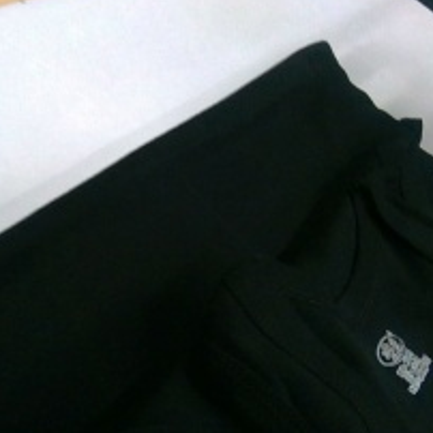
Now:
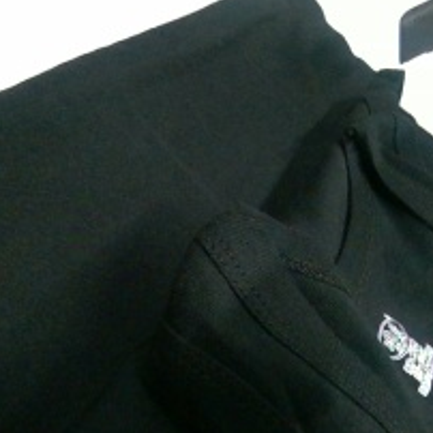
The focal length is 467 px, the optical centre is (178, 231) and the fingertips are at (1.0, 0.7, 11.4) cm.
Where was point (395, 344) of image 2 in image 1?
[391, 354]
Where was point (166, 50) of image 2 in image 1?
[208, 131]
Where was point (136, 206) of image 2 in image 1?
[184, 254]
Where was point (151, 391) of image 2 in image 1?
[196, 384]
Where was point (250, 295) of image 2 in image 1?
[259, 318]
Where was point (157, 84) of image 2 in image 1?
[202, 159]
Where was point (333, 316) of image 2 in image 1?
[322, 330]
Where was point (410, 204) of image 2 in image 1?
[412, 241]
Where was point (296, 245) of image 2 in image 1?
[294, 281]
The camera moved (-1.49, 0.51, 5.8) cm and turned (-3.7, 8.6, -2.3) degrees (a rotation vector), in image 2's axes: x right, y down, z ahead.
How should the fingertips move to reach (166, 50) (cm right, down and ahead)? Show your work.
Same point in image 1: (208, 131)
Lens distortion: small
Corrected for the turn = (208, 131) rotated by (3.7, -8.6, 2.3) degrees = (142, 99)
Shift in y = 99 − 50 = 49 px
Pixels from centre = 99 − 231 = -132 px
Depth = (focal length × move down − pixels from centre × move ahead) / shift = (467 × 0.51 − (-132) × 5.8) / 49 = (238.17 − (-765.6)) / 49 = 1003.77 / 49 = 20.5 cm
Right of the camera = (x − centre x) × depth / focal length = (166 − 178) × 20.5 / 467 = -0.5 cm
Down from the camera = (y − centre y) × depth / focal length = (50 − 231) × 20.5 / 467 = -7.9 cm
Offset = (right, down, depth) − fingertips = (-0.5, -7.9, 20.5) − (1.0, 0.7, 11.4) = (-1.5, -8.6, 9.1) cm
Between the fingers? no
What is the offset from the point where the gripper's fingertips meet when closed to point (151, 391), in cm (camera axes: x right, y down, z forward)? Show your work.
Same point in image 1: (196, 384)
Lens distortion: small
Corrected for the turn = (196, 384) rotated by (3.7, -8.6, 2.3) degrees = (120, 351)
Shift in y = 351 − 391 = -40 px
Pixels from centre = 351 − 231 = 120 px
Depth = (focal length × move down − pixels from centre × move ahead) / shift = (467 × 0.51 − 120 × 5.8) / (-40) = (238.17 − 696) / (-40) = -457.83 / (-40) = 11.4 cm
Right of the camera = (x − centre x) × depth / focal length = (151 − 178) × 11.4 / 467 = -0.7 cm
Down from the camera = (y − centre y) × depth / focal length = (391 − 231) × 11.4 / 467 = 3.9 cm
Offset = (right, down, depth) − fingertips = (-0.7, 3.9, 11.4) − (1.0, 0.7, 11.4) = (-1.7, 3.2, 0.0) cm
Between the fingers? no
